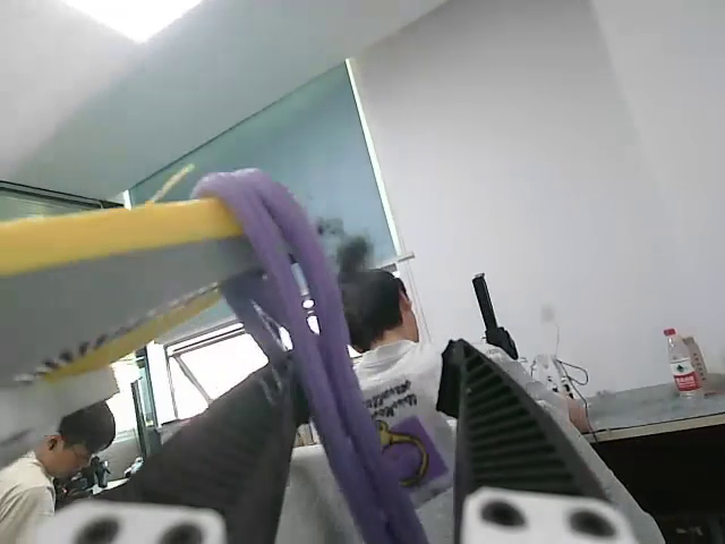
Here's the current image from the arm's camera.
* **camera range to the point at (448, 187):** 2.29m
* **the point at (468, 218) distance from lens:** 2.23m
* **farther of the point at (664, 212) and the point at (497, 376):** the point at (664, 212)
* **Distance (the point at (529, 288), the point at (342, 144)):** 1.22m
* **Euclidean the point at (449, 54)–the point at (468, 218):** 0.74m
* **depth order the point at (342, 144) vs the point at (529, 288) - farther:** the point at (342, 144)
